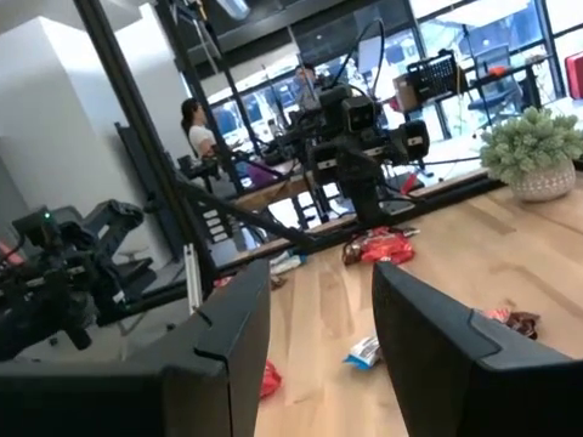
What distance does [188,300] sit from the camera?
797 mm

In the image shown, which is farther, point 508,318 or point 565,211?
point 565,211

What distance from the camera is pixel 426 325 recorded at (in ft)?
0.245

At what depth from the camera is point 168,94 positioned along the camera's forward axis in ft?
12.890

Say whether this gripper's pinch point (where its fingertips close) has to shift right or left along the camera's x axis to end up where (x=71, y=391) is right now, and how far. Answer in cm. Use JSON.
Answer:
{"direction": "left", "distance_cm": 3.0}

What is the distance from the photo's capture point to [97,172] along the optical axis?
158.28 inches

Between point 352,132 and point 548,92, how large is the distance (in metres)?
4.384

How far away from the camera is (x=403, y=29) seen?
4.111 m

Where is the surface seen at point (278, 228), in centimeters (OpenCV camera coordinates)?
(-2.6, 2.1, 80.9)

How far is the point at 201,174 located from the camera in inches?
93.06

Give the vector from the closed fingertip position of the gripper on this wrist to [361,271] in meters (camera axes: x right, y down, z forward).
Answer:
(0.100, 0.066, 0.521)

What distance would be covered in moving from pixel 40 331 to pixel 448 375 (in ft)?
2.957

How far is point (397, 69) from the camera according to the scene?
13.753ft

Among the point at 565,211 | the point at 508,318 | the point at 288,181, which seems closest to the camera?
the point at 508,318

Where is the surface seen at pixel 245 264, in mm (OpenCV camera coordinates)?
(-99, 99, 862)

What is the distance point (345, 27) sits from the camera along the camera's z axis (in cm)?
418.2

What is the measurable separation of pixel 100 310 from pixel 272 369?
593mm

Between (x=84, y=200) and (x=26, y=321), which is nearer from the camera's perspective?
(x=26, y=321)

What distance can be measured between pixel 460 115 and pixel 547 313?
156.21 inches

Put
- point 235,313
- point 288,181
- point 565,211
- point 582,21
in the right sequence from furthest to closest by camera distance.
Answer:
point 582,21 → point 288,181 → point 565,211 → point 235,313

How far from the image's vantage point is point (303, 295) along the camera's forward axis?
627mm

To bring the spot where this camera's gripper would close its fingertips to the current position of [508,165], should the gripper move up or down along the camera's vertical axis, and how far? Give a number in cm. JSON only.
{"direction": "up", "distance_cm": 9.9}

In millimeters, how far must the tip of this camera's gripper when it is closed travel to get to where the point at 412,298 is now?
30

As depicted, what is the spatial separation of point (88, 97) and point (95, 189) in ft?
3.065

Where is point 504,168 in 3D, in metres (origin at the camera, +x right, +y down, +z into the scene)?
(0.332, -0.078, 0.609)

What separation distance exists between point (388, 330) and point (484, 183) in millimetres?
763

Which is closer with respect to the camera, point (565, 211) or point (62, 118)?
point (565, 211)
